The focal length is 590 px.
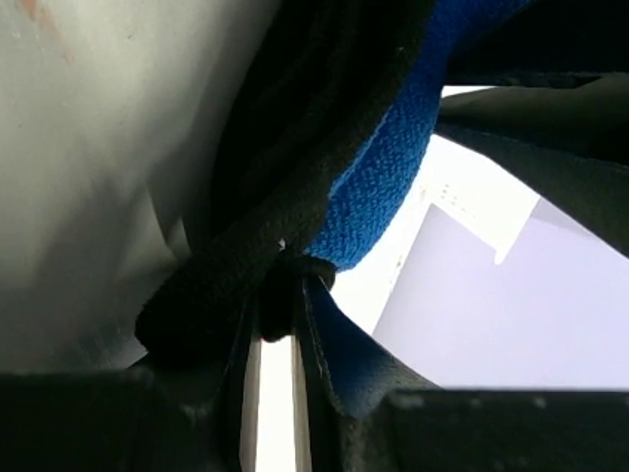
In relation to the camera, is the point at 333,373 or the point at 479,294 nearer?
the point at 333,373

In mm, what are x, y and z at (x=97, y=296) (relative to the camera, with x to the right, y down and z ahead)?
(-35, 10, 91)

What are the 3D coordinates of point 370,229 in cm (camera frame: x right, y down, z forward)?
(1.3, -0.2, 14.2)

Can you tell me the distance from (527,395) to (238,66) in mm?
85

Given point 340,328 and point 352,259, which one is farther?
point 352,259

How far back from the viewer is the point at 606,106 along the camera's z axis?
118 millimetres

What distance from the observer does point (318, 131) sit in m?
0.110

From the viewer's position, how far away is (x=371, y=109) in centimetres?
11.2

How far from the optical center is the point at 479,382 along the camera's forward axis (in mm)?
799

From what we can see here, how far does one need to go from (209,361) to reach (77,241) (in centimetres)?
2.6

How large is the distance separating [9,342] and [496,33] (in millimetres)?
106

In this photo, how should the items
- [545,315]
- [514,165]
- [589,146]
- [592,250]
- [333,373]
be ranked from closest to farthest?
[333,373]
[589,146]
[514,165]
[545,315]
[592,250]

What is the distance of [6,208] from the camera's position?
0.213 feet

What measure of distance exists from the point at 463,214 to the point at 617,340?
0.363m

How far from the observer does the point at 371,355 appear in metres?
0.091

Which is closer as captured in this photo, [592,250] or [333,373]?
[333,373]

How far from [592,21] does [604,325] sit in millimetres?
851

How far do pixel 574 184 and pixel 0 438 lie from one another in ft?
0.365

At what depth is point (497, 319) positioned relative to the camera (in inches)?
33.55

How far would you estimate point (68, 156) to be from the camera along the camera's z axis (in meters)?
0.072

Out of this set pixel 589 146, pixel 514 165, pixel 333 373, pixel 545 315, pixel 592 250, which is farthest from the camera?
pixel 592 250

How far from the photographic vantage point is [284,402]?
305mm

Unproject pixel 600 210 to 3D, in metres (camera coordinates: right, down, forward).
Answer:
(0.054, -0.005, 0.114)
